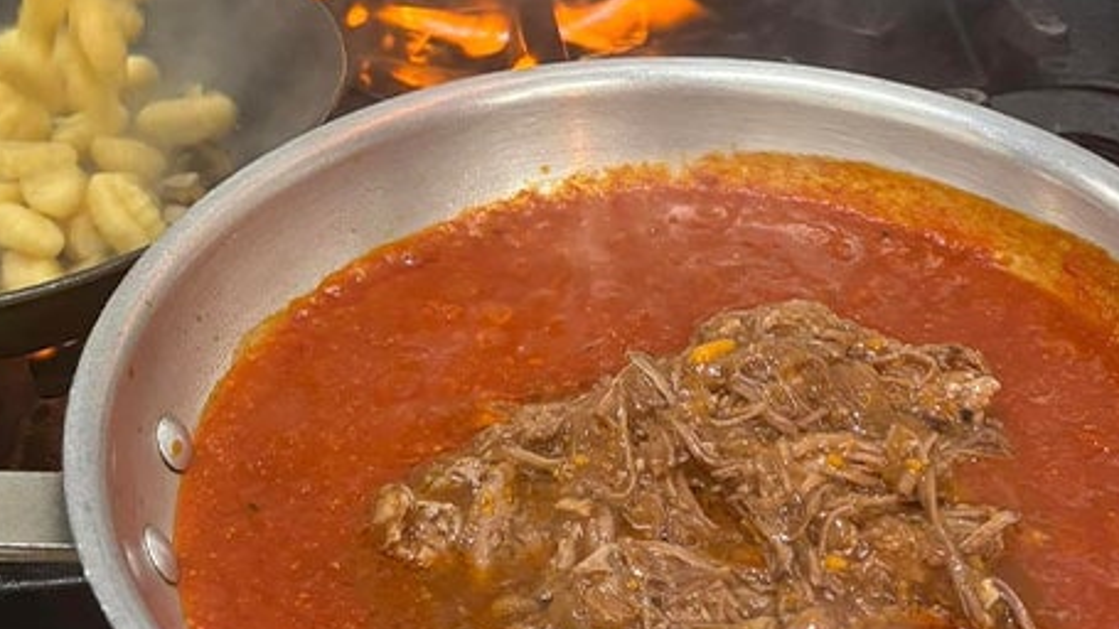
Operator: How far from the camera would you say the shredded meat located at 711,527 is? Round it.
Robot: about 65 cm
